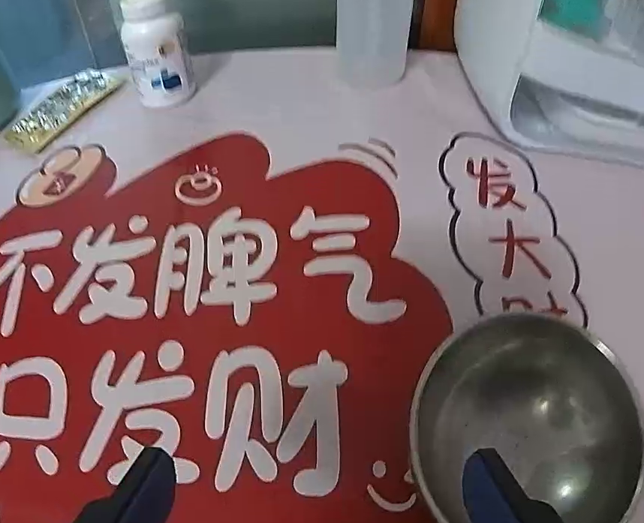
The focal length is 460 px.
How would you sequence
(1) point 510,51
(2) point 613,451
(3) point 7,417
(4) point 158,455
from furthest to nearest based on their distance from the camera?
(1) point 510,51 → (3) point 7,417 → (2) point 613,451 → (4) point 158,455

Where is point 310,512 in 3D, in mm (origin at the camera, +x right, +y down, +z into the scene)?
(-5, 114, 189)

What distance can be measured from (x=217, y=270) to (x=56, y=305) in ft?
0.347

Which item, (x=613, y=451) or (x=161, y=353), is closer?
(x=613, y=451)

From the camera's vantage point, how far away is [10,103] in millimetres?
372

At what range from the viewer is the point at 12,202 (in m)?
0.307

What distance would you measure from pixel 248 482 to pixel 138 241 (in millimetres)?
166

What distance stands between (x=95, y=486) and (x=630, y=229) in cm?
39.2

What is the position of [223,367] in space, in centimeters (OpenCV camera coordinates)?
(-5.1, 5.4, 23.1)

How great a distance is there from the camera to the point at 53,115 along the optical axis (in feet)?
1.191

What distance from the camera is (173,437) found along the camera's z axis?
20.9 cm

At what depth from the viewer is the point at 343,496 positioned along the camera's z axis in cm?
19.4

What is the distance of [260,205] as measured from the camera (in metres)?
0.297

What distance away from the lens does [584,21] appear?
0.836 ft

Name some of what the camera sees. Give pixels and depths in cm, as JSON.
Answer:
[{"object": "empty steel bowl", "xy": [531, 421], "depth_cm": 18.0}, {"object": "white case", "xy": [625, 1], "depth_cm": 23.8}]

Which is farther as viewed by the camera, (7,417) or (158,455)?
(7,417)

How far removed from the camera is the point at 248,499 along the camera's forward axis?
0.629 feet

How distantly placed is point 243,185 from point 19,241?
169 mm
